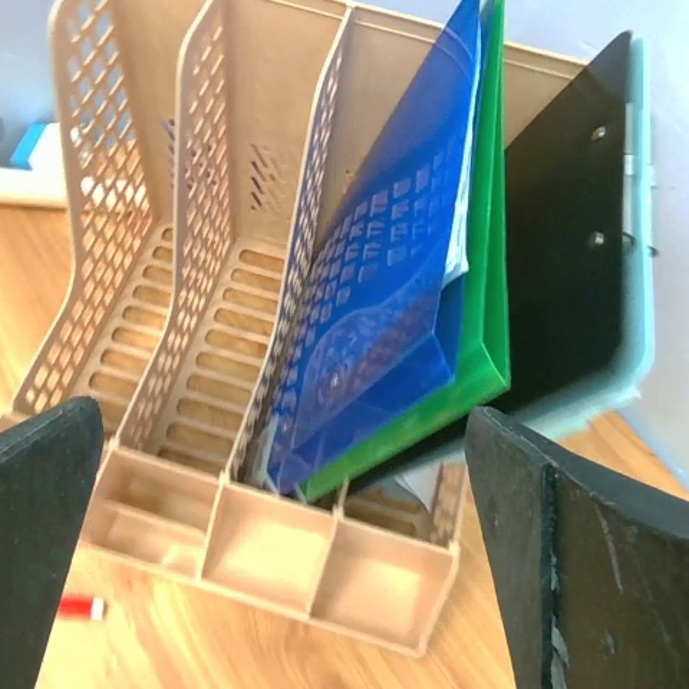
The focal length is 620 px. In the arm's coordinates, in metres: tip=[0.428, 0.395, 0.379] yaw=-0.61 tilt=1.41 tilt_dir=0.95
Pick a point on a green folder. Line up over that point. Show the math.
Green folder: pixel (483, 369)
Where the gripper would land: (252, 601)
Error right in the picture ≈ 0.074 m
Error up in the picture ≈ 0.043 m
Picture right, in the arm's axes = (cos(yaw), sin(yaw)) = (cos(-0.61), sin(-0.61)) = (0.820, -0.573)
Picture up, in the arm's axes = (-sin(yaw), cos(yaw)) = (0.573, 0.820)
Move = error right * picture right + error up * picture up = 0.074 * (0.820, -0.573) + 0.043 * (0.573, 0.820) = (0.085, -0.007) m
Target = tip + move = (0.428, 0.395) + (0.085, -0.007) = (0.513, 0.388) m
Length of the move = sqrt(0.085^2 + (-0.007)^2) = 0.085 m
Lined up to begin with (within 0.02 m)? 0.085 >= 0.02, so no
